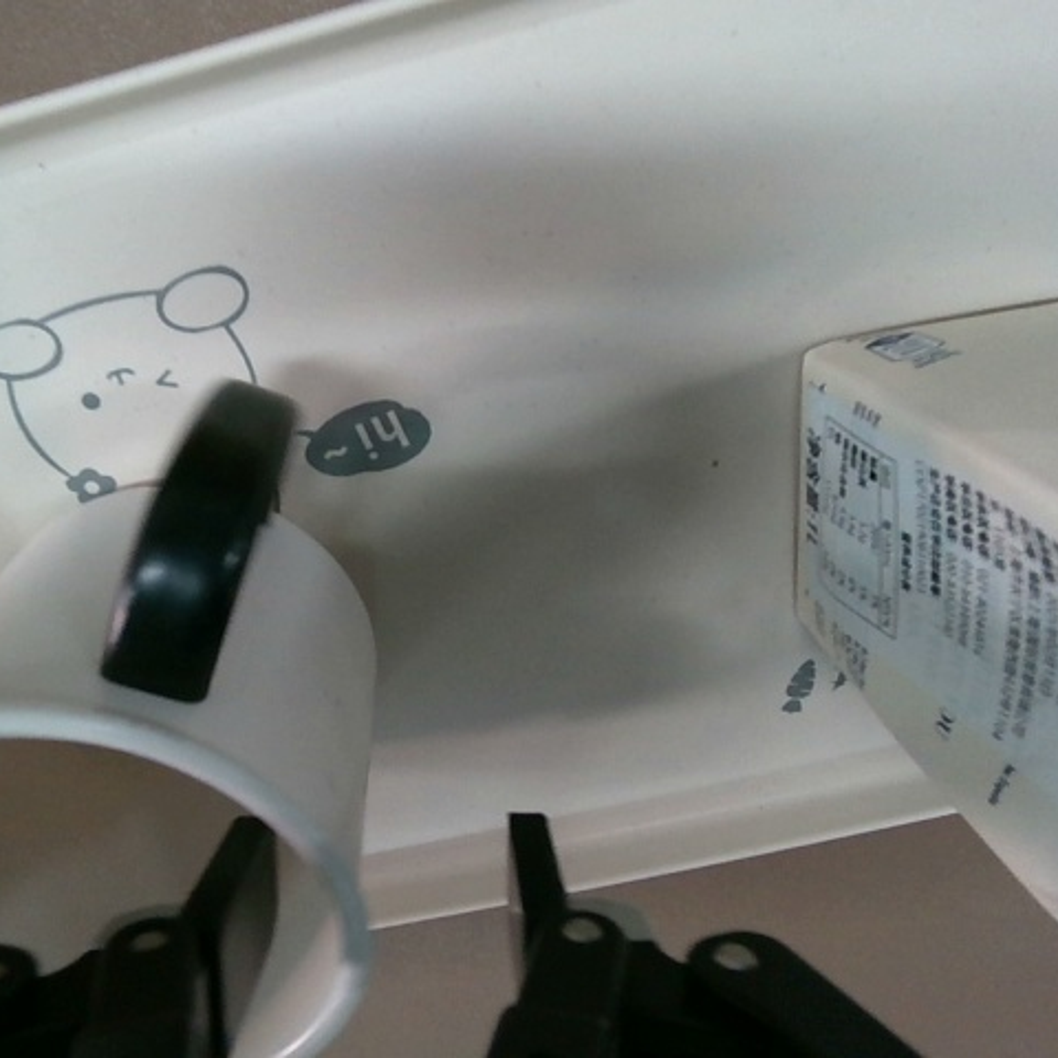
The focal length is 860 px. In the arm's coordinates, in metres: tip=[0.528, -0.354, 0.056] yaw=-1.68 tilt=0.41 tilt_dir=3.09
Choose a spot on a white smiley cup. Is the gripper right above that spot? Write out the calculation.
White smiley cup: pixel (29, 799)
Where the gripper would land: (397, 671)
Error right in the picture ≈ -0.080 m
Error up in the picture ≈ -0.003 m
Picture right, in the arm's axes = (cos(yaw), sin(yaw)) = (cos(-1.68), sin(-1.68)) = (-0.109, -0.994)
Picture up, in the arm's axes = (-sin(yaw), cos(yaw)) = (0.994, -0.109)
Move = error right × picture right + error up × picture up = -0.080 × (-0.109, -0.994) + (-0.003) × (0.994, -0.109) = (0.006, 0.080) m
Goal = tip + move = (0.528, -0.354) + (0.006, 0.080) = (0.534, -0.274) m
Length of the move = √(0.006² + 0.080²) = 0.080 m
Lined up (within 0.02 m)? 0.080 ≥ 0.02, so no
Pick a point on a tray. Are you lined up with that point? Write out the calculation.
Tray: pixel (534, 243)
Where the gripper would land: (397, 671)
Error right in the picture ≈ 0.032 m
Error up in the picture ≈ 0.104 m
Picture right, in the arm's axes = (cos(yaw), sin(yaw)) = (cos(-1.68), sin(-1.68)) = (-0.109, -0.994)
Picture up, in the arm's axes = (-sin(yaw), cos(yaw)) = (0.994, -0.109)
Move = error right × picture right + error up × picture up = 0.032 × (-0.109, -0.994) + 0.104 × (0.994, -0.109) = (0.100, -0.043) m
Goal = tip + move = (0.528, -0.354) + (0.100, -0.043) = (0.628, -0.397) m
Length of the move = √(0.100² + (-0.043)²) = 0.109 m
Lined up (within 0.02 m)? 0.109 ≥ 0.02, so no
